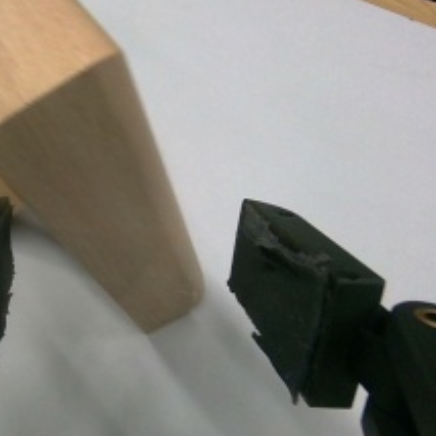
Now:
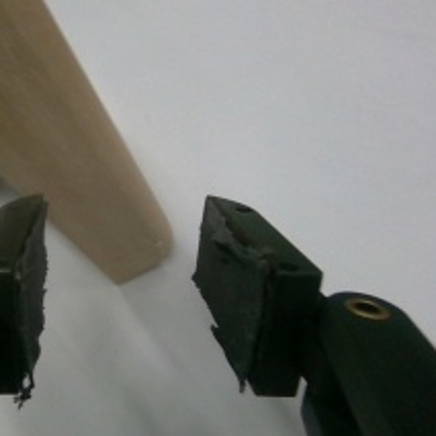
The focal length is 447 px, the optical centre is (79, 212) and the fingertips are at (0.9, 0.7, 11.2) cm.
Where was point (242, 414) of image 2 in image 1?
out of view
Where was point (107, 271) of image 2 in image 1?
[136, 319]
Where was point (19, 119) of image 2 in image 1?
[89, 187]
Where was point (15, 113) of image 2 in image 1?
[86, 182]
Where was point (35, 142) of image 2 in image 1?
[100, 208]
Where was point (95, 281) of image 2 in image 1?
[123, 329]
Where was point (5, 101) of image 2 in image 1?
[79, 170]
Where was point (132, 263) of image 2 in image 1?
[165, 313]
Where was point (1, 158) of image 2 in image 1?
[61, 224]
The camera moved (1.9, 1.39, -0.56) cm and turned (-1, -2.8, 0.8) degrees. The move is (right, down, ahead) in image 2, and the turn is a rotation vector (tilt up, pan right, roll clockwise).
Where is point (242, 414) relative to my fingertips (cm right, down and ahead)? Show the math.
In image 1: out of view, so can't triangulate
Estimated depth ~ 14.2 cm
Right of the camera = (x - centre x) * depth / focal length = (242 - 79) * 14.2 / 447 = 5.2 cm
Down from the camera = (y - centre y) * depth / focal length = (414 - 212) * 14.2 / 447 = 6.4 cm
Offset = (right, down, depth) - fingertips = (5.2, 6.4, 14.2) - (0.9, 0.7, 11.2) = (4.3, 5.7, 3.0) cm
Would the fingertips close on that exact spot? no
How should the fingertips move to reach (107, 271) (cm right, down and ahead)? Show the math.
In image 1: (136, 319)
Lens distortion: small
Without the rotation = (136, 319) rotated by (1, 2.8, -0.8) degrees = (160, 311)
Disparity in x = 160 - 107 = 53 px
Pixels from centre = 160 - 79 = 81 px
Depth = (focal length * move right - pixels from centre * move ahead) / disparity = (447 * 1.9 - 81 * (-0.56)) / 53 = (849.3 - (-45.36)) / 53 = 894.66 / 53 = 16.9 cm
Right of the camera = (x - centre x) * depth / focal length = (107 - 79) * 16.9 / 447 = 1.1 cm
Down from the camera = (y - centre y) * depth / focal length = (271 - 212) * 16.9 / 447 = 2.2 cm
Offset = (right, down, depth) - fingertips = (1.1, 2.2, 16.9) - (0.9, 0.7, 11.2) = (0.2, 1.5, 5.7) cm
Would the fingertips close on that exact spot? no
